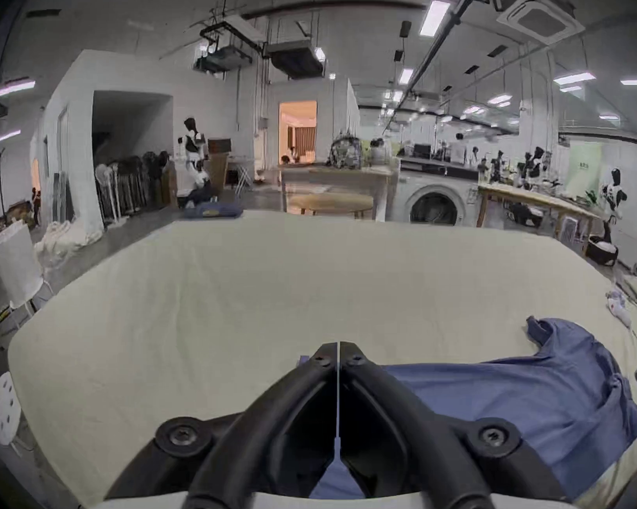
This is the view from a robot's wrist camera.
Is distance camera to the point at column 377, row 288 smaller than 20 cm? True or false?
false
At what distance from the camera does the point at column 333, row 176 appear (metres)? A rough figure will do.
1.51 m
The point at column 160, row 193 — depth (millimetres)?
3703 mm
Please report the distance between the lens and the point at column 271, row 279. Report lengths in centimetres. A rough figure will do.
51 cm
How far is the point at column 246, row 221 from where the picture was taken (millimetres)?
886 mm
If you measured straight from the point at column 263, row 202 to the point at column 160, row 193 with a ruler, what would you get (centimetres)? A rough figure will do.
229 cm
